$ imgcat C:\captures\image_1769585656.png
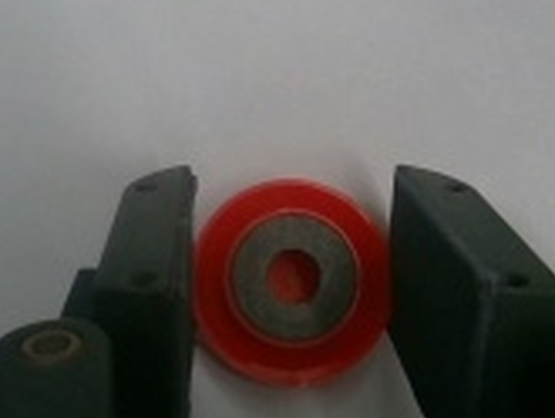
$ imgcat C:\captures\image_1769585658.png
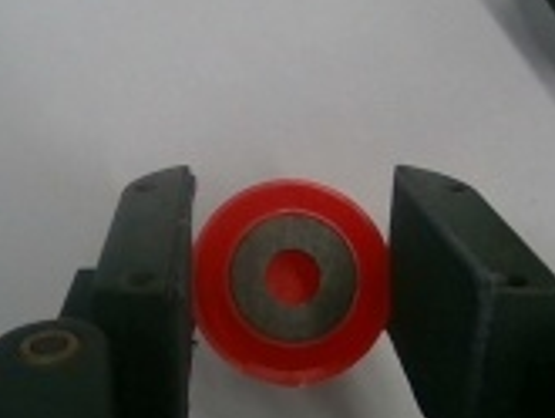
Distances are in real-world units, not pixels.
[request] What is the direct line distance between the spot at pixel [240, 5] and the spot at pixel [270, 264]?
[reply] 8.0 cm.
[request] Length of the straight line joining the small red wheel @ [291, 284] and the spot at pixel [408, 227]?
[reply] 1.6 cm.
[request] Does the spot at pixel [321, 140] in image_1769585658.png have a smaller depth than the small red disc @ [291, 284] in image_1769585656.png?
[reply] No.
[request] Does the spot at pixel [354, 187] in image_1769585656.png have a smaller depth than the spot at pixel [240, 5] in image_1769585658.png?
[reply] Yes.
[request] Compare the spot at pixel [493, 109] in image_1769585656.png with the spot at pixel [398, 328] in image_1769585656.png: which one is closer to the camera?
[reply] The spot at pixel [398, 328] in image_1769585656.png.
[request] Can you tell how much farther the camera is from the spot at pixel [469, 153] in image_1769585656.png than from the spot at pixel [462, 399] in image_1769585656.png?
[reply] 4.4 cm.
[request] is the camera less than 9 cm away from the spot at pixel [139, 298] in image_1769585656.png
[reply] Yes.
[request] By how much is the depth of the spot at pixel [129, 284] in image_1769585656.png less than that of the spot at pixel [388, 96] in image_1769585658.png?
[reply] 7.6 cm.
